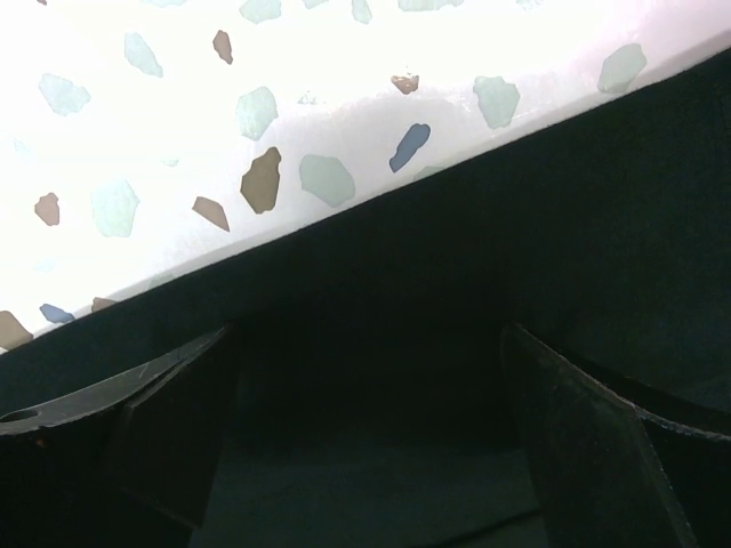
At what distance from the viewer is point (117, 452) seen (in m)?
0.078

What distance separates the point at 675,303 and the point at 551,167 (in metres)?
0.061

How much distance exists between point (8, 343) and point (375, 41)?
0.165 m

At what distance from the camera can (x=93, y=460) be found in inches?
2.81

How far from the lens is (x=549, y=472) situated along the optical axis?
10.9 cm

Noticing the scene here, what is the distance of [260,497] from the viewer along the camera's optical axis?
0.585 feet

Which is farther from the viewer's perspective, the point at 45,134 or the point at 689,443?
the point at 45,134

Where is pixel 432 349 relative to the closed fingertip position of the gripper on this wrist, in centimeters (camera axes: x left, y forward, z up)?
(-2.1, 0.3, -0.5)

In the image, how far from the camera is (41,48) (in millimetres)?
128

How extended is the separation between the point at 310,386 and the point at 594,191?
0.112 m

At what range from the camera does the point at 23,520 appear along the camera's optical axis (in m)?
0.061

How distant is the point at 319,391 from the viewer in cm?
16.0

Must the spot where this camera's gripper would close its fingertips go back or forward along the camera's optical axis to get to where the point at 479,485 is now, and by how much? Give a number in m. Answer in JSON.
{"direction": "forward", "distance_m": 0.022}

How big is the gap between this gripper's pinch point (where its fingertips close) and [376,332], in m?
0.003

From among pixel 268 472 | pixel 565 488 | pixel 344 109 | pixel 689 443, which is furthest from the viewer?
pixel 268 472

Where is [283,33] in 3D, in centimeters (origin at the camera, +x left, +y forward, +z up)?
(2.5, 12.4, 6.9)

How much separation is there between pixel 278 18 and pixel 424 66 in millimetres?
43

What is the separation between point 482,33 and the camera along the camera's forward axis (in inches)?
4.80

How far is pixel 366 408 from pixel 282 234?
0.068 metres

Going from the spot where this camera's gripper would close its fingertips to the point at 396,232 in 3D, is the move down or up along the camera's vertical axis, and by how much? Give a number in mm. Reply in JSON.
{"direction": "up", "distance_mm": 33}

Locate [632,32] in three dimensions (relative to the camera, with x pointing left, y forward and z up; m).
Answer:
(-0.070, 0.120, 0.067)

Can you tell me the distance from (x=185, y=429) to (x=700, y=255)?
6.10 inches

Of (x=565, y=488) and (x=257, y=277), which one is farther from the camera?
(x=257, y=277)

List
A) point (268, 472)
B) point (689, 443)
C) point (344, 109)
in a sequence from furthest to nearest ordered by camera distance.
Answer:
point (268, 472), point (344, 109), point (689, 443)

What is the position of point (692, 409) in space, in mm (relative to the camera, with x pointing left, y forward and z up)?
(-56, 78, -23)

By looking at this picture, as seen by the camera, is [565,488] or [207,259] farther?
[207,259]

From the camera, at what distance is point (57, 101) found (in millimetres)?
133
